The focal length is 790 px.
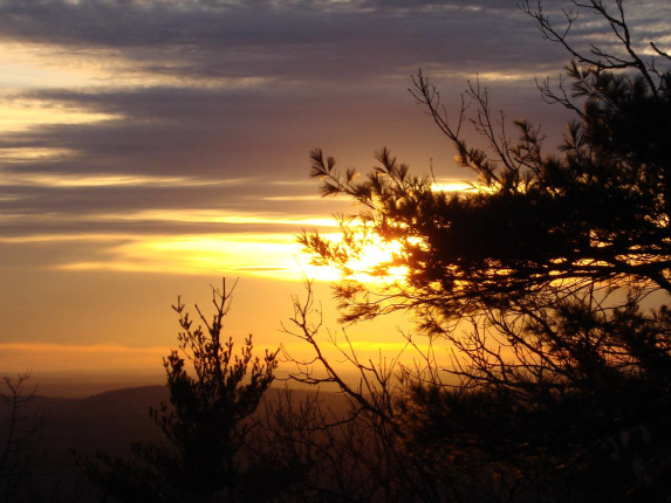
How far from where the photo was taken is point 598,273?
6.68 meters

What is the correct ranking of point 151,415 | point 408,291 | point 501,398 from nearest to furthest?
point 501,398
point 408,291
point 151,415

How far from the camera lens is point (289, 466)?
6613 mm

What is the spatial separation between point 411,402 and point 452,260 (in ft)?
4.16

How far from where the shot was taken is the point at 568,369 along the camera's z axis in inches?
253

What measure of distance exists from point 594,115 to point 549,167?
0.55 metres

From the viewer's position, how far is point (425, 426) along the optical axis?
6400 mm

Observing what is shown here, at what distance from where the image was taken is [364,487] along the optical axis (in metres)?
8.04

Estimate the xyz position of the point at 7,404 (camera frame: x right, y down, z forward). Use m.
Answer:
(-5.45, 2.54, 13.23)

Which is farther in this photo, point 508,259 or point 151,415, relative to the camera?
point 151,415

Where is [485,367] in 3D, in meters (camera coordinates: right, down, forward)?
(1.32, 1.03, 6.96)

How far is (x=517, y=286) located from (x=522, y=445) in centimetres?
141

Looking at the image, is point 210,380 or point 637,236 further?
point 210,380

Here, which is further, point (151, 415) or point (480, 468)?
point (151, 415)

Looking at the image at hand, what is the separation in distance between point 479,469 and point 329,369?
1506mm

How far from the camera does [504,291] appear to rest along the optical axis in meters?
7.04

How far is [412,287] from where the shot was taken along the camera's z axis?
289 inches

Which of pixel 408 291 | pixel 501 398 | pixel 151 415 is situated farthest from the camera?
pixel 151 415

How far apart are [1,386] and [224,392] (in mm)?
4260

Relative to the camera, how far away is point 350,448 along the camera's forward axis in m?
6.94

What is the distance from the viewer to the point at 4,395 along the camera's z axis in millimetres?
13335

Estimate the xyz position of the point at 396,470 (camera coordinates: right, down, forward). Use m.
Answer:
(0.48, 1.73, 6.24)

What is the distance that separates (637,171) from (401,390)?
266 centimetres
